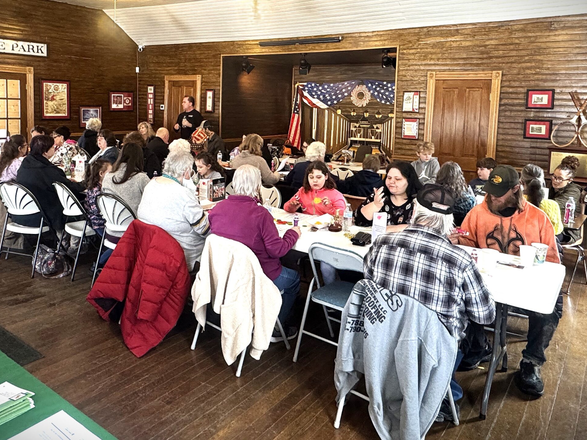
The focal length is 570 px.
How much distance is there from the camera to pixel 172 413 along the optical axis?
9.94ft

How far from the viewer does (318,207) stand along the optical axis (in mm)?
4962

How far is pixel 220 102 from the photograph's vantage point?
37.4 feet

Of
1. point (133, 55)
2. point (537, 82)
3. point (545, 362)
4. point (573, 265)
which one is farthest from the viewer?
point (133, 55)

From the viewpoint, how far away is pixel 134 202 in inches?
184

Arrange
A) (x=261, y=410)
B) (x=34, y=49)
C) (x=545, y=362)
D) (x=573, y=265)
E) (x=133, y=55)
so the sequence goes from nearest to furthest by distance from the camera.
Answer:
(x=261, y=410) < (x=545, y=362) < (x=573, y=265) < (x=34, y=49) < (x=133, y=55)

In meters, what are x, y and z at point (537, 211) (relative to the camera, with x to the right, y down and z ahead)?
(1.51, -0.05, 3.63)

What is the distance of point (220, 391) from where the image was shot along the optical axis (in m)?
3.31

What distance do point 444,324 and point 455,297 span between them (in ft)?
0.48

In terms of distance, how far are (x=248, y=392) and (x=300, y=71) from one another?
9.45m

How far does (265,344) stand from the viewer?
3.42m

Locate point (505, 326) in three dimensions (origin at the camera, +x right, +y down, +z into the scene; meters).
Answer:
(1.16, 0.59, 3.20)

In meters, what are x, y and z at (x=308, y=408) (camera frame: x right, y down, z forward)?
(0.08, 1.06, 3.19)

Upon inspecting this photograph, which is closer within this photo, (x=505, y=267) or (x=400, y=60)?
(x=505, y=267)

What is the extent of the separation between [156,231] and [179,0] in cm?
752

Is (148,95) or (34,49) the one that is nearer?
(34,49)

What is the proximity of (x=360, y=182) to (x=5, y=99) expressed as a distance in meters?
7.21

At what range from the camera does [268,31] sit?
10.2m

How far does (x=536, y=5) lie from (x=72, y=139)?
7.61 metres

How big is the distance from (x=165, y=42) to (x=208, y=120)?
6.27ft

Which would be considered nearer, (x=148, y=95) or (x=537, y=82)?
(x=537, y=82)

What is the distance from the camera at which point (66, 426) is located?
1526mm

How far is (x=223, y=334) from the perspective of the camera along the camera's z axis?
3.45 metres
